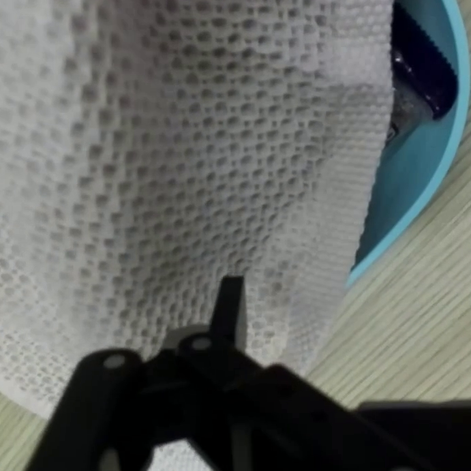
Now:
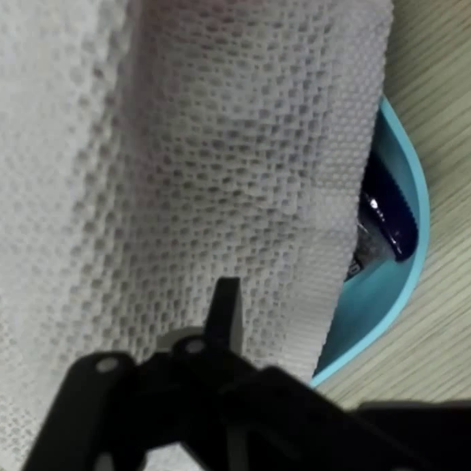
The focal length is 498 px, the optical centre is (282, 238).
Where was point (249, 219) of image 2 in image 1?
[264, 84]
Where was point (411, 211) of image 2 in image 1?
[445, 56]
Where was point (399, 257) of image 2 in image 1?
[436, 114]
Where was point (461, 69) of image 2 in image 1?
out of view
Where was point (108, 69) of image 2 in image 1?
out of view
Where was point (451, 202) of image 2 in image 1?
out of view
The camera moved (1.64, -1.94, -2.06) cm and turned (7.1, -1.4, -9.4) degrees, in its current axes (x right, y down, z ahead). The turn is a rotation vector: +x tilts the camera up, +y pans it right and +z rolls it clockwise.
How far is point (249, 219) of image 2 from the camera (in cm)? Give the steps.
Same point in image 1: (264, 84)
Lens distortion: small
With the camera's turn undone = (264, 84) rotated by (-7.1, 1.4, 9.4) degrees = (296, 149)
Shift in y = 149 − 219 = -70 px
Pixels from centre = 149 − 238 = -89 px
Depth = (focal length × move down − pixels from centre × move ahead) ÷ shift = (498 × (-1.94) − (-89) × (-2.06)) ÷ (-70) = (-966.12 − 183.34) ÷ (-70) = -1149.46 ÷ (-70) = 16.4 cm
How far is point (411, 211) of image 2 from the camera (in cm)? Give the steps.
Same point in image 1: (445, 56)
Lens distortion: small
With the camera's turn undone = (445, 56) rotated by (-7.1, 1.4, 9.4) degrees = (475, 151)
Shift in x = 475 − 411 = 64 px
Pixels from centre = 475 − 282 = 193 px
Depth = (focal length × move right − pixels from centre × move ahead) ÷ shift = (498 × 1.64 − 193 × (-2.06)) ÷ 64 = (816.72 − (-397.58)) ÷ 64 = 1214.3 ÷ 64 = 19.0 cm
